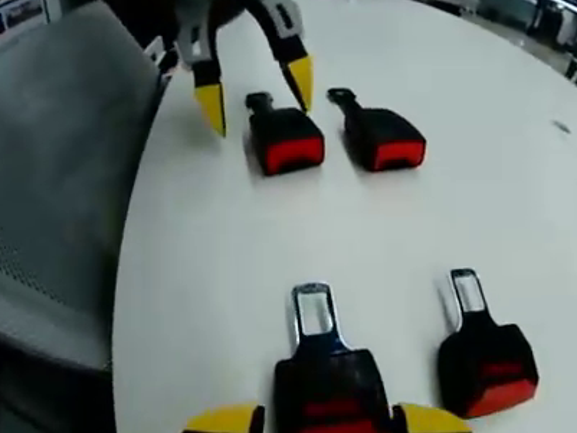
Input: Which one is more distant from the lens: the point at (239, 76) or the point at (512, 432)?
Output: the point at (239, 76)
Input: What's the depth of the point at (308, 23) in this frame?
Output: about 64.6 cm
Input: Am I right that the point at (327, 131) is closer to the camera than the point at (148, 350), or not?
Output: no
